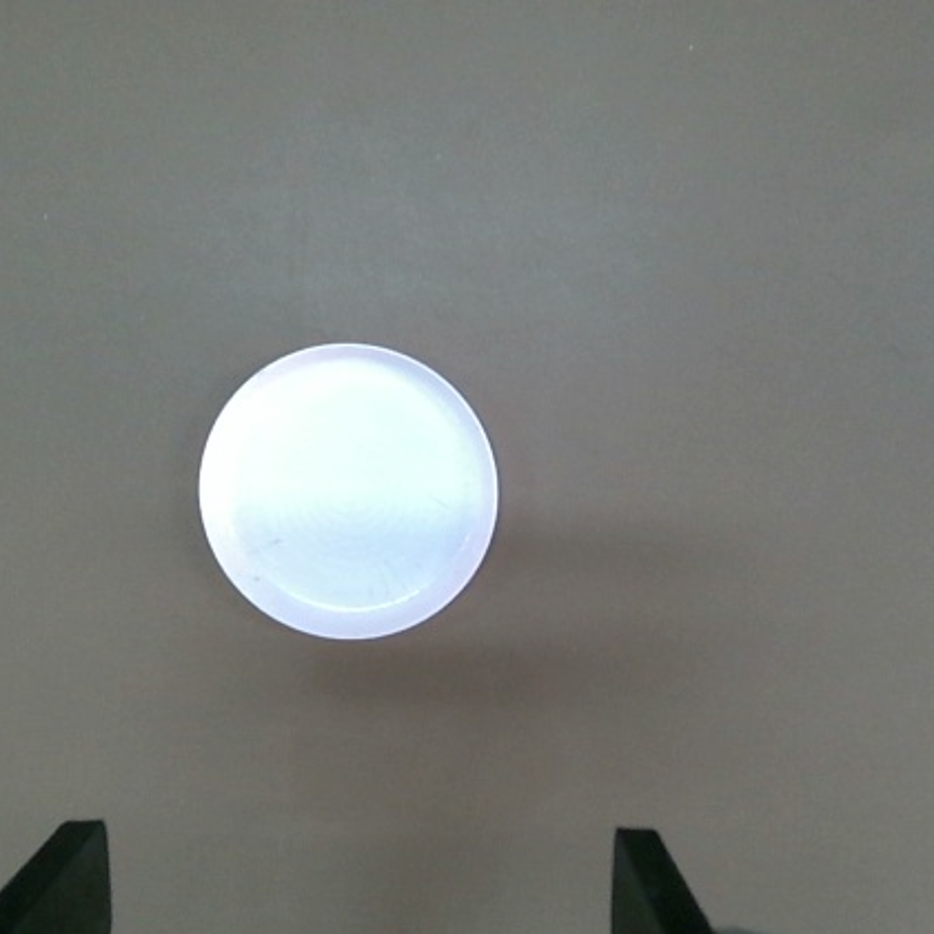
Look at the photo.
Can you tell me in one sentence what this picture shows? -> A pale, round, plate-like dish sits on a plain grey-brown surface, with two dark gripper fingers poking in at the bottom edge.
Where along the depth axis is the point seen at (x=349, y=491), counting from the camera? Roughly is fine. -> 0.55 meters
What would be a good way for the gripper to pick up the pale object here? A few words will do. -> Pinch it gently by the rim.
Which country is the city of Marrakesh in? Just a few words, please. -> Morocco
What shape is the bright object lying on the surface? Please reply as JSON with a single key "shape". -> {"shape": "round"}
distance left right from fingers to the point seen at (x=349, y=491)? Roughly is fine. -> left by 0.03 meters
In the camera's picture, would you move the gripper up or down to point at the point seen at (x=349, y=491)? -> up
